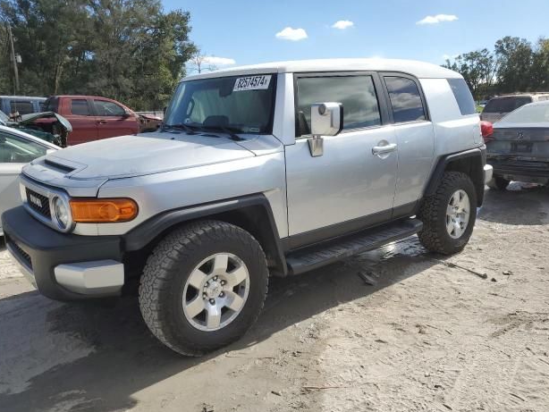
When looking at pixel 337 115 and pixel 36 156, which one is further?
pixel 36 156

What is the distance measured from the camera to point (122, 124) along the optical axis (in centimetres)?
1463

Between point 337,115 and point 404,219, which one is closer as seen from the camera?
point 337,115

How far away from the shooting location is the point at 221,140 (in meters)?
3.34

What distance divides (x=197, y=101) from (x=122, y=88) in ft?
125

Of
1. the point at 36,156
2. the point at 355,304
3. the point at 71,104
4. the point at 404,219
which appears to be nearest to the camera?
the point at 355,304

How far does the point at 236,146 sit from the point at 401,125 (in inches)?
67.5

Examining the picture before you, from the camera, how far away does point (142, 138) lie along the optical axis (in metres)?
3.75

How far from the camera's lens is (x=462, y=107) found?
493 centimetres

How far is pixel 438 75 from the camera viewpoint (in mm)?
4772

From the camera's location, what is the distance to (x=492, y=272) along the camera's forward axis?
14.8ft

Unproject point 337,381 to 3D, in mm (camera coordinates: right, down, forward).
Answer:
(374, 1039, 2795)

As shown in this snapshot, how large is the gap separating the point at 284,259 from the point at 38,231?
1617mm

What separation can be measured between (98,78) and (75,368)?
4051 cm

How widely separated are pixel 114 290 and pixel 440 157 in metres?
3.27

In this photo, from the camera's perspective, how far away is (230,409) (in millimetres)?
2570

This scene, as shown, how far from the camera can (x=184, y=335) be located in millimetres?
2880

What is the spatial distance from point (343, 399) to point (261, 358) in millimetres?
649

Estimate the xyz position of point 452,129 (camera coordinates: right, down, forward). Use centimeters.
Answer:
(177, -76, 468)

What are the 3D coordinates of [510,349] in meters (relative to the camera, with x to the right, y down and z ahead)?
(1.54, 0.94, 3.10)

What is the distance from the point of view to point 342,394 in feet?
8.74

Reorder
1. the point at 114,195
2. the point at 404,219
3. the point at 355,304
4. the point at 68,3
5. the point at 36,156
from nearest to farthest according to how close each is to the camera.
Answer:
the point at 114,195, the point at 355,304, the point at 404,219, the point at 36,156, the point at 68,3

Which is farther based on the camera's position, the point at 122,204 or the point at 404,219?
the point at 404,219
